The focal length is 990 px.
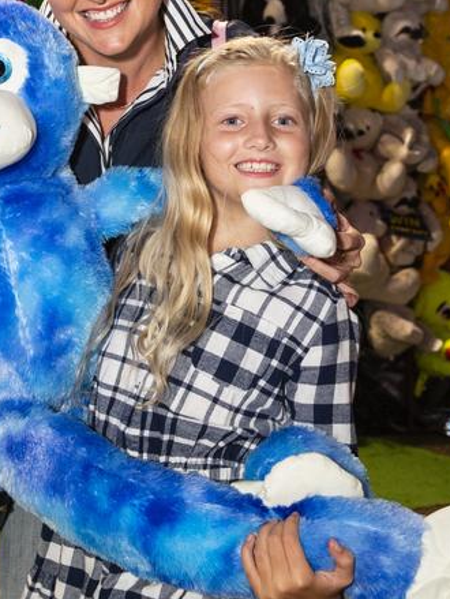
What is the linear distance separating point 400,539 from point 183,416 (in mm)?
244

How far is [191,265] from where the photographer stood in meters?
1.01

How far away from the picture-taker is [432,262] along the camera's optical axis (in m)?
4.33

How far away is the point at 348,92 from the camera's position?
12.6ft

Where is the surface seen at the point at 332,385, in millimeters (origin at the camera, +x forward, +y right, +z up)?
(983, 103, -82)

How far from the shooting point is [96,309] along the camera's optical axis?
3.34ft

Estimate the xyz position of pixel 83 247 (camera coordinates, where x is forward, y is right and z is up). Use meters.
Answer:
(1.04, -0.15, 0.05)

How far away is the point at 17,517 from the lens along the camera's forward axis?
4.18 feet

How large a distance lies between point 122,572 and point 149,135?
20.8 inches

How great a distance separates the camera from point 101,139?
1.26 metres

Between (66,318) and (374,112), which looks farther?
(374,112)

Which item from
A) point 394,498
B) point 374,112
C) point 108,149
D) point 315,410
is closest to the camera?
point 315,410

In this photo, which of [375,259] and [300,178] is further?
[375,259]

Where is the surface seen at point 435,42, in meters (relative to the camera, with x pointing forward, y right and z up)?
(4.30, 0.92, 1.12)

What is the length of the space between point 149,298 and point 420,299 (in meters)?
3.45

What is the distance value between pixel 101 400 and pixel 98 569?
17cm

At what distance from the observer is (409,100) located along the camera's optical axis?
4240 mm

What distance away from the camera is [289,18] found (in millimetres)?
3905

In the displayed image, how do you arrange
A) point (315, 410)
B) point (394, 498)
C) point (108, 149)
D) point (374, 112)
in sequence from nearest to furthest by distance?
point (315, 410)
point (108, 149)
point (394, 498)
point (374, 112)

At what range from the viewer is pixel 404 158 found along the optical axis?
4097 millimetres

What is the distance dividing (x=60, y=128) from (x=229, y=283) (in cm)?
25

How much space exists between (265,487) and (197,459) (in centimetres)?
9
